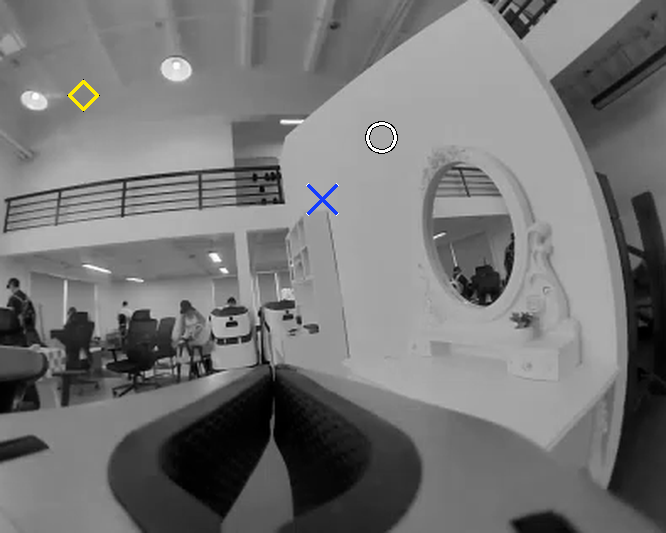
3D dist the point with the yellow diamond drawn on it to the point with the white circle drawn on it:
22.4 ft.
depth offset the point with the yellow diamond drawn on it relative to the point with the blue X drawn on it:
2.2 ft.
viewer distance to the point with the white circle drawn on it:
4.7 ft.
